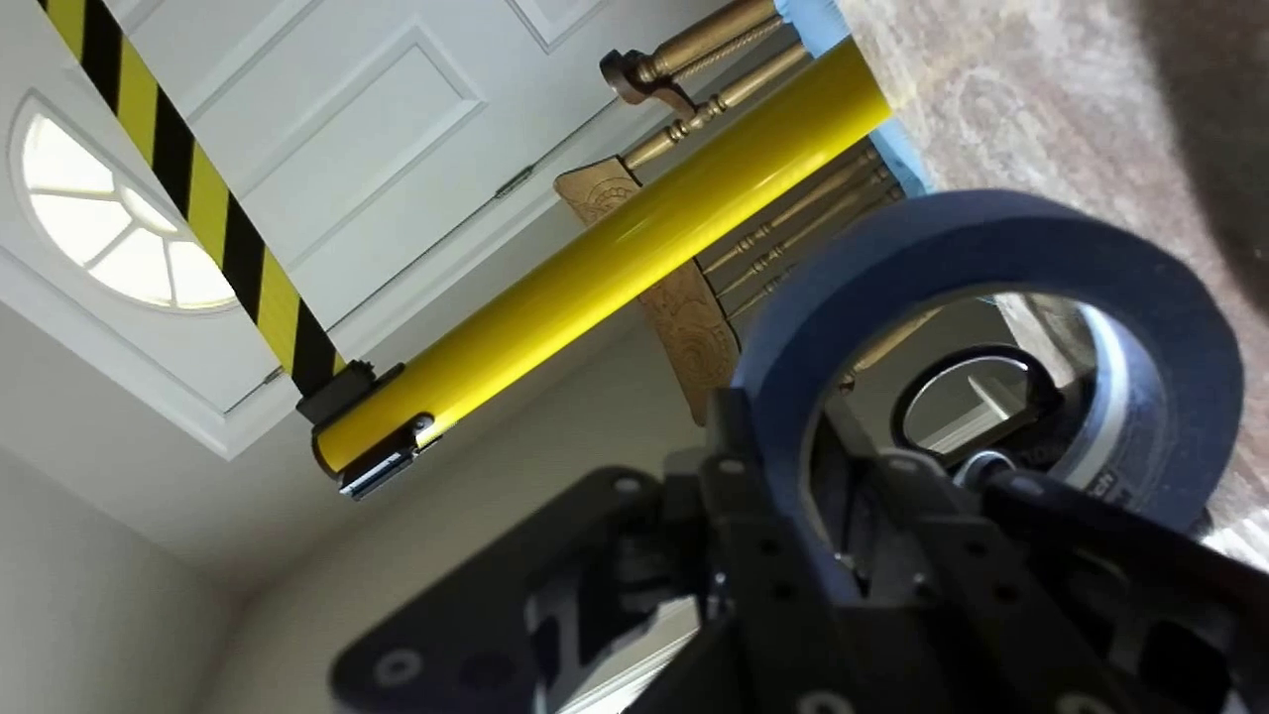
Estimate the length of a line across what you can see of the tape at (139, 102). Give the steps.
True size ~ 4.4 cm
Edges: (171, 199), (216, 169)
Size in pixels = sqrt((216 - 171)**2 + (199 - 169)**2) = 54 px
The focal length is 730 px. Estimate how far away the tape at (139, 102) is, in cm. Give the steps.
Depth = focal length * true size / size in pixels = 730 * 4.4 / 54 = 59.5 cm
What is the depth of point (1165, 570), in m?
0.100
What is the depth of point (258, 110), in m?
1.628
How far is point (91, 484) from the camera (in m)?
2.120
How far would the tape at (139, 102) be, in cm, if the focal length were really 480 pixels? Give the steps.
Depth = focal length * true size / size in pixels = 480 * 4.4 / 54 = 39.1 cm
